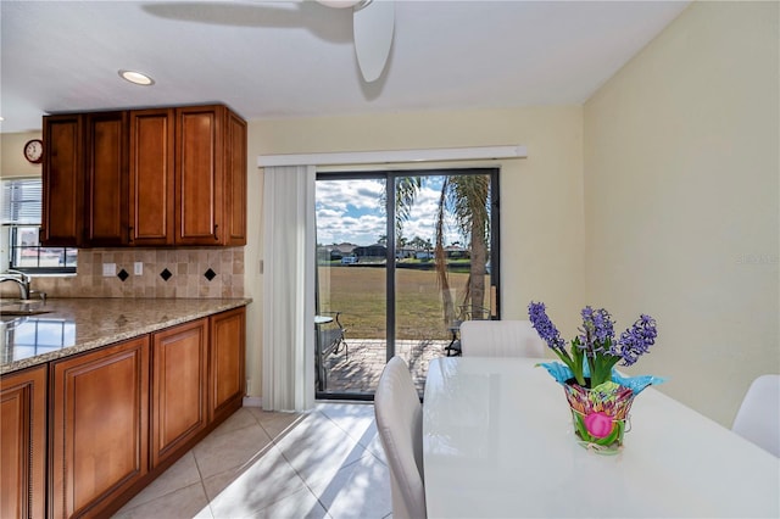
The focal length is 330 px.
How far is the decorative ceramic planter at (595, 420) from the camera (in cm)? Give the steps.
Edge pixels: (607, 381), (607, 452)
Actual size ≈ 19.7 cm
Size in pixels = 452 - 381 = 71 px
Depth = focal length · actual size / size in pixels = 330 · 19.7 / 71 = 91.6 cm
